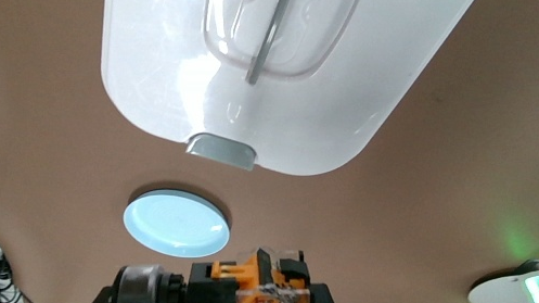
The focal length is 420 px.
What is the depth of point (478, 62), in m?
0.464
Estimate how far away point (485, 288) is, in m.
0.741
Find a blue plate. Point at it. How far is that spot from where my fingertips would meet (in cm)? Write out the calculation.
Where the fingertips would meet: pixel (214, 300), depth ~ 16.4 cm
Blue plate: pixel (178, 224), depth ~ 73.2 cm
Forward = object depth - fingertip depth = 73.2 - 16.4 = 56.8 cm
Right of the fingertips ~ -10.0 cm
Down from the fingertips ~ 7.4 cm
Total distance = sqrt(forward**2 + right**2 + down**2) = sqrt(56.8**2 + (-10.0)**2 + 7.4**2) = 58.1 cm
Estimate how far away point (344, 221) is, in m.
0.681
